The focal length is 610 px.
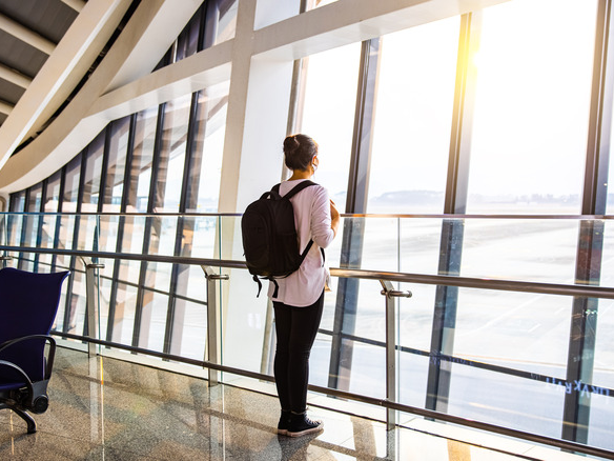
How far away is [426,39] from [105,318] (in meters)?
4.33

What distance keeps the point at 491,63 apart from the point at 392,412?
3839 millimetres

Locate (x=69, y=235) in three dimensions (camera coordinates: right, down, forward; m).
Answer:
(-2.40, 0.05, 6.15)

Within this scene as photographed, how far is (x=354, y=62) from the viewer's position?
24.2ft

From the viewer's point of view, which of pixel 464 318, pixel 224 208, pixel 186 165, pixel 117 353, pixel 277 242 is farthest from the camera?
pixel 186 165

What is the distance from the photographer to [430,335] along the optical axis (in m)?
3.63

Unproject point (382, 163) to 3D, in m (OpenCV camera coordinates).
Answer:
(0.85, -0.75, 6.82)

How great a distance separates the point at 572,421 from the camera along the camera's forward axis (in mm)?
3020

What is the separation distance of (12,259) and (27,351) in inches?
131

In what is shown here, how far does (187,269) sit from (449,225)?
89.1 inches

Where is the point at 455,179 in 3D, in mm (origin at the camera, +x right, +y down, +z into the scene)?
(1452, -498, 5918)

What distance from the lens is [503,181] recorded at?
5.64 m

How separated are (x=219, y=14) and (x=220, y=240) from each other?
23.1 ft

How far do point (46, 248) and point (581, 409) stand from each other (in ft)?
13.9

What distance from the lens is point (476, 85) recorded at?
5957 millimetres

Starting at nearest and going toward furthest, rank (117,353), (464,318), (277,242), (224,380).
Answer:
1. (277,242)
2. (464,318)
3. (224,380)
4. (117,353)

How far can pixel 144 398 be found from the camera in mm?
3961

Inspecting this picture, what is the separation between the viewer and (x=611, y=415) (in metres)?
2.94

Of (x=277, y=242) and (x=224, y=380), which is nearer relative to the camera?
(x=277, y=242)

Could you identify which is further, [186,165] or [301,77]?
[186,165]

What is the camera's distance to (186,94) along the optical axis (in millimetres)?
10680

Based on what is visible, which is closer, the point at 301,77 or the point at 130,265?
the point at 130,265

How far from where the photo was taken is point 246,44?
789 centimetres
